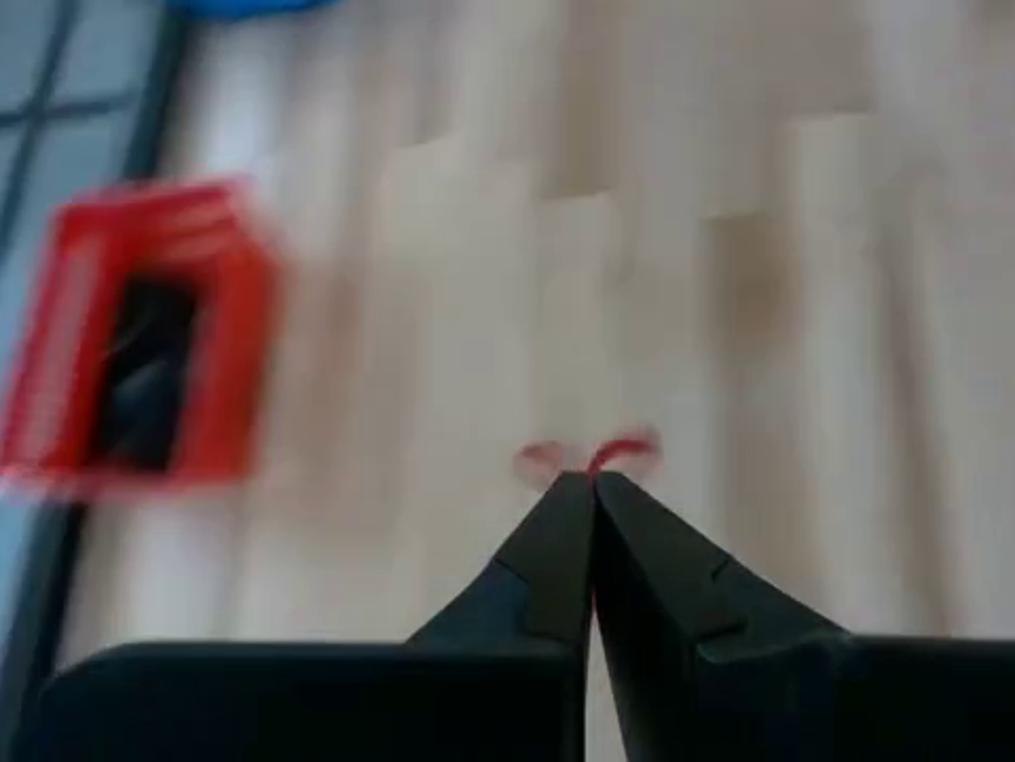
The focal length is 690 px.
To grasp the red basket, what opening width is needed (millimeters)?

The real-world width of the red basket is close to 114mm.

